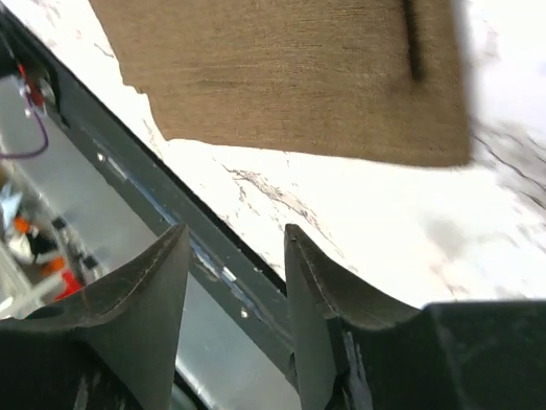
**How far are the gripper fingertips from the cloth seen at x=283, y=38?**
9.6 centimetres

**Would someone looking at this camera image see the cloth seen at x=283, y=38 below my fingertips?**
no

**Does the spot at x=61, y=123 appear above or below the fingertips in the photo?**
above

